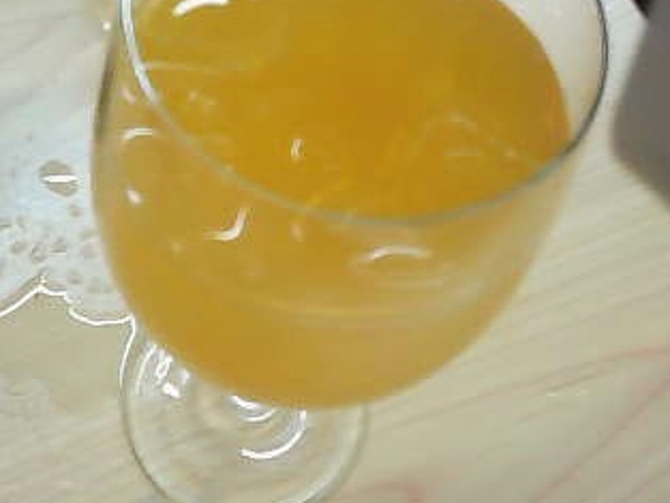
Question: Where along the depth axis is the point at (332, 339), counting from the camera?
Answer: 14.0 centimetres

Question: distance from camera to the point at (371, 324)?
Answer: 13.9 centimetres

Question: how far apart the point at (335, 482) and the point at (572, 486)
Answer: 7.3 centimetres

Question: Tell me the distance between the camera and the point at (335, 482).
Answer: 30.0 centimetres

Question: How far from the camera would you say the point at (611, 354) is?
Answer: 33.1 centimetres

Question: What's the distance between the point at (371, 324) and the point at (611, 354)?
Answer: 21.1 centimetres

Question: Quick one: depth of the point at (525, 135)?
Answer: 14.5 centimetres

